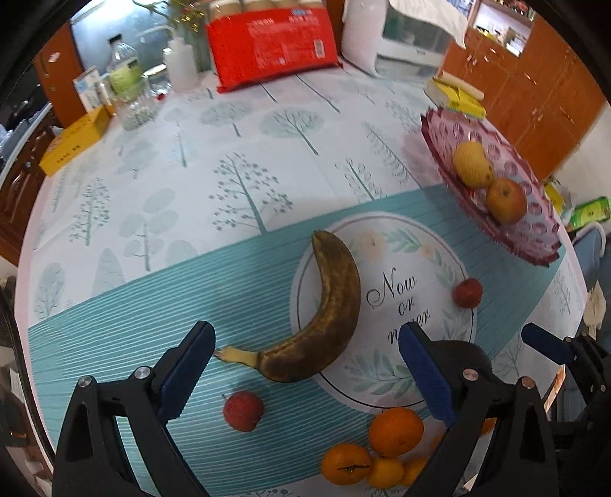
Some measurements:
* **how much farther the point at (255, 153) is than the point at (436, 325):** 2.8 in
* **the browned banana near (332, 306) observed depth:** 6.8 in
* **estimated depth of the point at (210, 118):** 11.9 in
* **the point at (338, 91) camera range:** 14.1 in
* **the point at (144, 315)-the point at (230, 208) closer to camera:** the point at (144, 315)
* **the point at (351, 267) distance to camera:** 7.4 in
